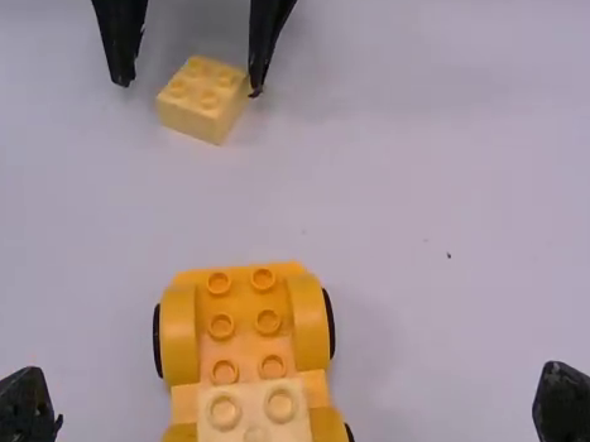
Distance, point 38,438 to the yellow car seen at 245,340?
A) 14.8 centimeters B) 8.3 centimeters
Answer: B
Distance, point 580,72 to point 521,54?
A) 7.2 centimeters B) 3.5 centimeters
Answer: B
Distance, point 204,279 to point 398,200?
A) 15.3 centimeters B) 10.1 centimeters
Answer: B
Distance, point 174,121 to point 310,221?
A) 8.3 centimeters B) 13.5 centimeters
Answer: A
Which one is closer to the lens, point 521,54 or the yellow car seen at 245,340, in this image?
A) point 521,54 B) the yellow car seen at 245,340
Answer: B
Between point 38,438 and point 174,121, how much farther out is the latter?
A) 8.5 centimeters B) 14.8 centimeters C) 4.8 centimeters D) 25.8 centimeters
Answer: B
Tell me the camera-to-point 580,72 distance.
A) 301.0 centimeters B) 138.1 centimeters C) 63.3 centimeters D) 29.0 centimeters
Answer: D
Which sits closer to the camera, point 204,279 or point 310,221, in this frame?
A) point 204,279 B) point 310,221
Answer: A
